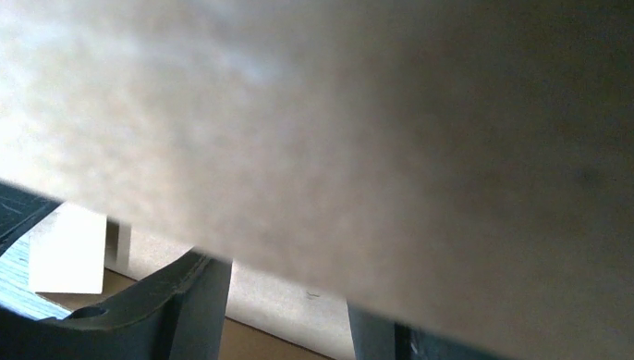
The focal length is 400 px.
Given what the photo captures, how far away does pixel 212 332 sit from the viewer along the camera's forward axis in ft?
0.35

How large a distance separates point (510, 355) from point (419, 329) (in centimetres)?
1.9

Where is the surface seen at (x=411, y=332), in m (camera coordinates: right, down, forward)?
(0.015, 0.025, 0.065)

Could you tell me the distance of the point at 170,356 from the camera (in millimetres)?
71

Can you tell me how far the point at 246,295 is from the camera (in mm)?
167

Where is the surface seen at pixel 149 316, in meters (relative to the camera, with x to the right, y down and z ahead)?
(-0.028, 0.023, 0.064)

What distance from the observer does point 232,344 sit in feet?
0.56

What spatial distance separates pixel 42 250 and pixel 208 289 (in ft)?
0.34

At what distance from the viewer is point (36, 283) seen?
16.4 cm

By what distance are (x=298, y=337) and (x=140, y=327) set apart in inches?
4.65

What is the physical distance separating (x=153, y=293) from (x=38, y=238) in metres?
0.11

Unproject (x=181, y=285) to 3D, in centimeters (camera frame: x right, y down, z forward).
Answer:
(-3.0, 2.3, 8.6)

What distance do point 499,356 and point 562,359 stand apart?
0.034 ft

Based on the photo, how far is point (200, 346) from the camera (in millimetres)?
94

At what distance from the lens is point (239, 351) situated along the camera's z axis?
0.560ft

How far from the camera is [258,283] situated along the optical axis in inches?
6.47

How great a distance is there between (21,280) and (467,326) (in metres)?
0.23

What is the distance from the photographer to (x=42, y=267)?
0.16 meters
